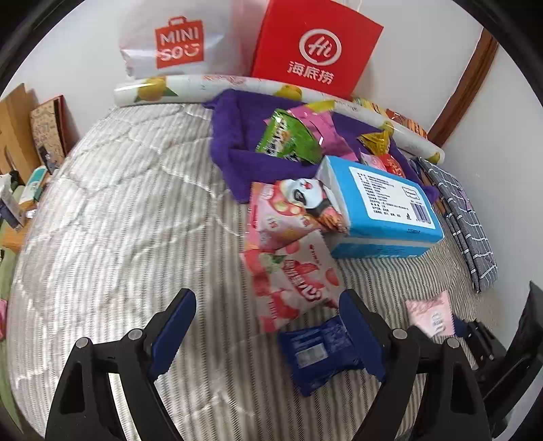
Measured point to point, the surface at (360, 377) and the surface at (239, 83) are 17.0 inches apart.
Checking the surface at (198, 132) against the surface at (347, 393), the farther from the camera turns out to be the surface at (198, 132).
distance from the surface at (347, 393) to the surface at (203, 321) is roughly 5.2 inches
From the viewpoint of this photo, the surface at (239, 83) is 11.3 inches away.
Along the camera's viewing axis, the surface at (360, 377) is 5.5 inches out.
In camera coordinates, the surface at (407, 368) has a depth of 1.9 inches.
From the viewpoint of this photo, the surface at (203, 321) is 5.5 inches away.
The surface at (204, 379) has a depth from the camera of 4.6 inches.
